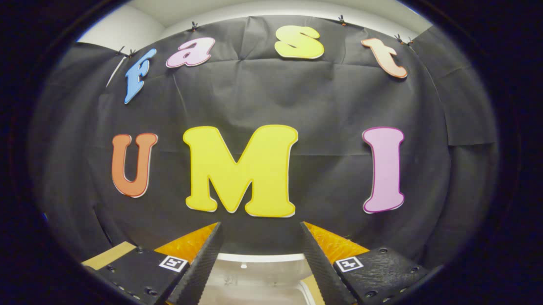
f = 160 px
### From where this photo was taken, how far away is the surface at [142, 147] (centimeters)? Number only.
45.2

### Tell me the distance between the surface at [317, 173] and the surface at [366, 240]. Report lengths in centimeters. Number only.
35.4

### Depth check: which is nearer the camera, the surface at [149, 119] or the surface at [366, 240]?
surface at [366, 240]

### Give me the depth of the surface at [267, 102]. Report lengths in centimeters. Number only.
45.4

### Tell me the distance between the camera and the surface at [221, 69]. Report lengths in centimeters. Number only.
47.5

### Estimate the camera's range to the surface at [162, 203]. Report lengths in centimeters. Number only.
43.3

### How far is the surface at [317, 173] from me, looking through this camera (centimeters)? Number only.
42.4

